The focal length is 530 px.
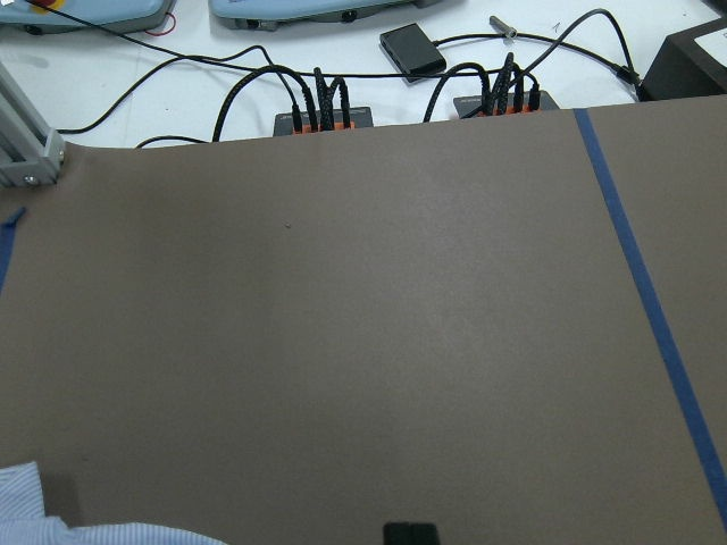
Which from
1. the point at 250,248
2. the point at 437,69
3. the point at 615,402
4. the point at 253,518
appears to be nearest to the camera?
the point at 253,518

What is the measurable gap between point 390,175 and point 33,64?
18.77 inches

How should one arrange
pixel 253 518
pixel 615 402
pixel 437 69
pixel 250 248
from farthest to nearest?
pixel 437 69 → pixel 250 248 → pixel 615 402 → pixel 253 518

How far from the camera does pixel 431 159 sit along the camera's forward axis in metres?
0.371

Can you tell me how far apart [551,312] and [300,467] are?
16.8 cm

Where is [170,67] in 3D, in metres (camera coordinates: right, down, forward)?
(-0.213, -0.223, 0.576)

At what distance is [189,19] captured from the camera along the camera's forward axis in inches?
24.19

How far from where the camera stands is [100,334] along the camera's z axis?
1.024 ft

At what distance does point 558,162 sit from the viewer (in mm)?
366

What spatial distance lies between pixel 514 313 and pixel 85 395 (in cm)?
25.0

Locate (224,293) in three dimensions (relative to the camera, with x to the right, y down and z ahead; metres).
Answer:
(-0.086, 0.014, 0.323)

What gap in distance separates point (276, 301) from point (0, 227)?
0.199 m

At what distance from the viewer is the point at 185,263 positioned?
1.097 feet

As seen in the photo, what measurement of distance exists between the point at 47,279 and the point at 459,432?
0.880ft

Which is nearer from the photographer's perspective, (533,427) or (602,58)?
(533,427)

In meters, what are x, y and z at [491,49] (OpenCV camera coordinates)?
(0.139, -0.244, 0.578)

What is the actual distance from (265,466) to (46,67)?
1.782 feet

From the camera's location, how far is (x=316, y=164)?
371 mm

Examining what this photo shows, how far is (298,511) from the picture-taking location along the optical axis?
0.858 feet

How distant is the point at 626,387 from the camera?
28.9 cm

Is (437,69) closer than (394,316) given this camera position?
No

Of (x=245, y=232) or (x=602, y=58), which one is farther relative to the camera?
(x=602, y=58)

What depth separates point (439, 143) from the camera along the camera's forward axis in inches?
14.86
